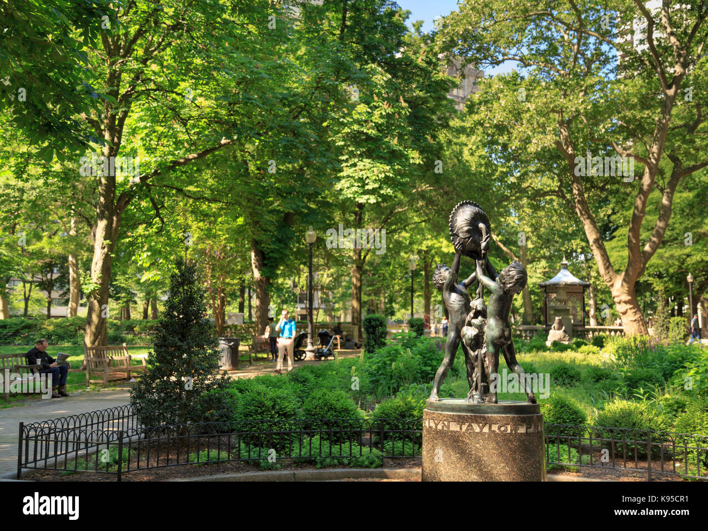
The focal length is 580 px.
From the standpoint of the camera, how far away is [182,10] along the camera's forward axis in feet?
53.7

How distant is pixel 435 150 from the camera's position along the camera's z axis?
27.0 m

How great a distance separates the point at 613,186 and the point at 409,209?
10318 mm

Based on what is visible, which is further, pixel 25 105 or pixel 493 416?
pixel 25 105

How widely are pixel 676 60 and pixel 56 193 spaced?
23.6m

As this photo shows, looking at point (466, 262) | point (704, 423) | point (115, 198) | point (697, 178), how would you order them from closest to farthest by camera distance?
point (704, 423)
point (115, 198)
point (697, 178)
point (466, 262)

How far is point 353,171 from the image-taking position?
882 inches

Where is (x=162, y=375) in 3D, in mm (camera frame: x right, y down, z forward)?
(-2690, 1541, 8220)

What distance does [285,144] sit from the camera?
1940 cm

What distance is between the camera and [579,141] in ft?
72.5

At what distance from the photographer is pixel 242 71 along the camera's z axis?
16.7 metres

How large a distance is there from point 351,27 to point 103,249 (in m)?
15.4

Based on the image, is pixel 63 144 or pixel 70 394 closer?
pixel 63 144

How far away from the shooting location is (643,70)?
70.2 ft

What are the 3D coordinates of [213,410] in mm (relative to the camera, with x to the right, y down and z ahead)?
(-2005, 2065, 8351)

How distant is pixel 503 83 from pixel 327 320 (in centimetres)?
4323

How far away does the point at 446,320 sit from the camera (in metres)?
34.2

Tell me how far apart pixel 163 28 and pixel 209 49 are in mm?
1536

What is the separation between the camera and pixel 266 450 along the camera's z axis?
26.7ft

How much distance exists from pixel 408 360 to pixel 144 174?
35.7ft

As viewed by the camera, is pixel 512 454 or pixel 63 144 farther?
pixel 63 144

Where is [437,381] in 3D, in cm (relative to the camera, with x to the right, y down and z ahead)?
(94, 131, 657)

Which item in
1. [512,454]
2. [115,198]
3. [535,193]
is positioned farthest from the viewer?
[535,193]
